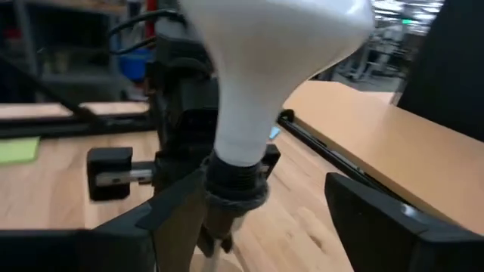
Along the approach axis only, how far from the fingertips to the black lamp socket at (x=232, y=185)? 1.6 inches along the approach axis.
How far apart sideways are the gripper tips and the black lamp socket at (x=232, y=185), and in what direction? Something like 0.7 inches to the left.
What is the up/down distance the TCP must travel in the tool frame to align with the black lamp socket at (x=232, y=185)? Around 1.2 inches down, I think.
